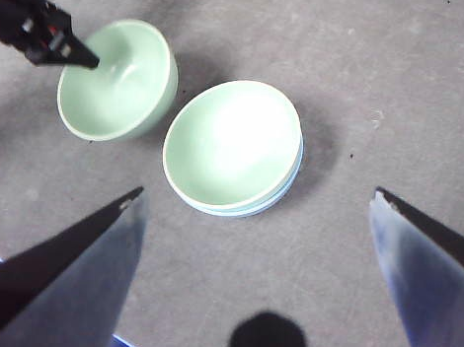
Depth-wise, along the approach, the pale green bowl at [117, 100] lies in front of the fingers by 38.3 centimeters.
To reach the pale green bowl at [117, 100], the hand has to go left.
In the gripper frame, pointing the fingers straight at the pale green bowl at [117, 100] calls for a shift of 16.8 centimeters to the left and 10.5 centimeters down.
